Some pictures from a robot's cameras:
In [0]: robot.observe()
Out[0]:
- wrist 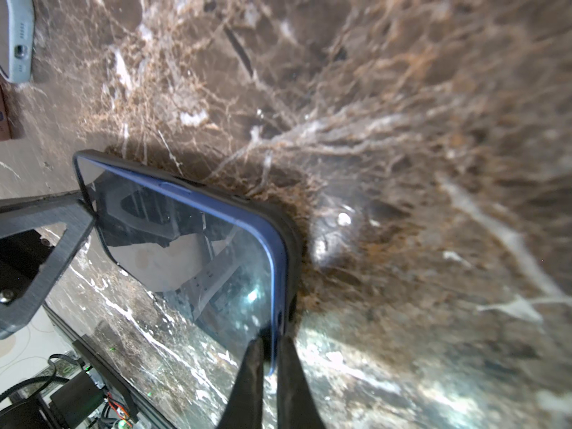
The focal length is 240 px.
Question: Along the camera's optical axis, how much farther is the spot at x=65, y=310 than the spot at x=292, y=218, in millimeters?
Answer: 322 mm

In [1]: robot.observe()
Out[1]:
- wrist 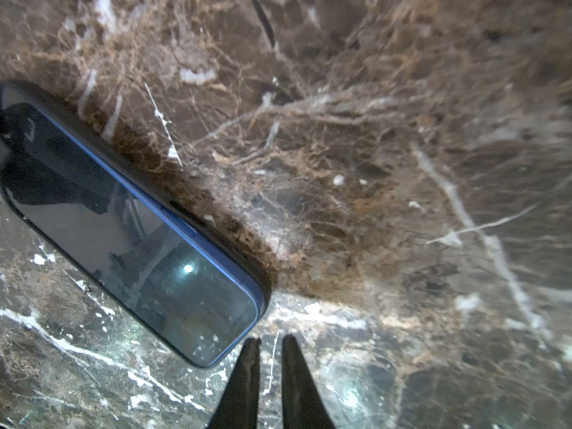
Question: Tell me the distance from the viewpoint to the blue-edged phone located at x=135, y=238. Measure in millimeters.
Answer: 113 mm

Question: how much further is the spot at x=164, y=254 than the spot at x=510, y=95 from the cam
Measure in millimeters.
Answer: 34 mm

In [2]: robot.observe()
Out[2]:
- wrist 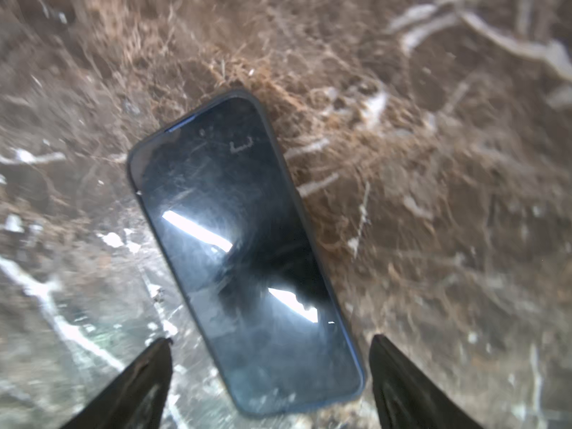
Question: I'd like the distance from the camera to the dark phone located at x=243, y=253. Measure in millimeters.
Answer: 113 mm

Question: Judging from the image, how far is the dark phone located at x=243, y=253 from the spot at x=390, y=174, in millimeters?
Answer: 76 mm

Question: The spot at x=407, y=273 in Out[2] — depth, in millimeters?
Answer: 121 mm

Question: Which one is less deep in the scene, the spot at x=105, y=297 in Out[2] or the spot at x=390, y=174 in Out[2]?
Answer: the spot at x=390, y=174 in Out[2]

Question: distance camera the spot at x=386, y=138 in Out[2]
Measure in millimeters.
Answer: 111 mm

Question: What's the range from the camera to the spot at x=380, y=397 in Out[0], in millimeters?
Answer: 96 mm

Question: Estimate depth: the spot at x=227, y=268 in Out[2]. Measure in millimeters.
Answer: 115 mm

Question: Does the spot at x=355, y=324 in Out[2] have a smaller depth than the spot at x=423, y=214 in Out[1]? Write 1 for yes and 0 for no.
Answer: 0

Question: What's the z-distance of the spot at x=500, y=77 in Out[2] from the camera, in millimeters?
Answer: 104 mm

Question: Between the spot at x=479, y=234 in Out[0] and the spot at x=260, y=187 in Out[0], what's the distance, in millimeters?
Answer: 64 mm

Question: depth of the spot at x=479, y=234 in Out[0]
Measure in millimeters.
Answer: 61 mm

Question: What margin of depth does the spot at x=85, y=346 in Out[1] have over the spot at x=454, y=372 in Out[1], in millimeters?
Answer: 53 mm

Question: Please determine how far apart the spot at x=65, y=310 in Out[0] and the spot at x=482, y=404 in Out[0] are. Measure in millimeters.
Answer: 575 mm

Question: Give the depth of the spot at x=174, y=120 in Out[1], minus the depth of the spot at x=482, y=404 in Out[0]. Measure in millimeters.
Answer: 24 mm

